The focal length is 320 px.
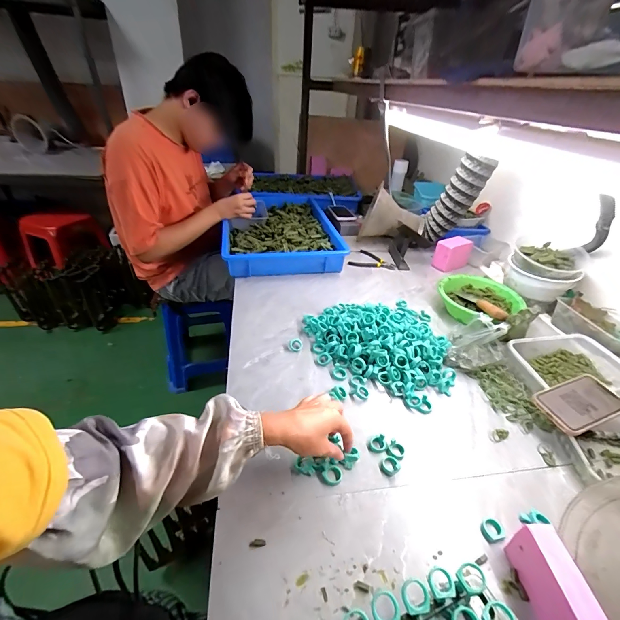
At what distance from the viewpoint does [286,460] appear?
1.602ft

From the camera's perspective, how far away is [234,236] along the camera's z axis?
112.4cm

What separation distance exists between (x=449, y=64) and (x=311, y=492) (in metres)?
0.971

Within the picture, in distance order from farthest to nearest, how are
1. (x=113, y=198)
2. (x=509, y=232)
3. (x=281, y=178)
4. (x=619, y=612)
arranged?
(x=281, y=178)
(x=509, y=232)
(x=113, y=198)
(x=619, y=612)

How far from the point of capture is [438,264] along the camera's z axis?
105.5 centimetres

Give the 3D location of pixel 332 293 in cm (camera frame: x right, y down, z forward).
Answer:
(6.3, -4.6, 89.0)

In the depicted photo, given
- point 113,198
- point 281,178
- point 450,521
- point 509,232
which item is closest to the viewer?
point 450,521

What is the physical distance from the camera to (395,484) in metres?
0.478

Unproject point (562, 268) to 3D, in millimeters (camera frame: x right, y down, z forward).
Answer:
(621, -102, 793)

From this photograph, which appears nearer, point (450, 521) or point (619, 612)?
point (619, 612)

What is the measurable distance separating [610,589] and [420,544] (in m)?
0.197

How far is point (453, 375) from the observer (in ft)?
2.131

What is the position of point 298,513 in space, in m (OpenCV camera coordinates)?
(-0.015, 0.273, 0.433)

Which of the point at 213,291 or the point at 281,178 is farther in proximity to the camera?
the point at 281,178

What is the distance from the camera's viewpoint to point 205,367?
5.029ft

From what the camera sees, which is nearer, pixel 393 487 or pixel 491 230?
pixel 393 487

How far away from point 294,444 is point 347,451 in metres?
0.125

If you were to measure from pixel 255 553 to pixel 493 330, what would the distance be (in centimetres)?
56.0

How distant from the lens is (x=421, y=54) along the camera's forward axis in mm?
755

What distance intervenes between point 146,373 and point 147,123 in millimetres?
1236

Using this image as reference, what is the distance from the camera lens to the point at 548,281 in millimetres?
804

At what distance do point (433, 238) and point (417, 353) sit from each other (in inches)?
23.79

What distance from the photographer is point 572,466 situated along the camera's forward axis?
0.515 m
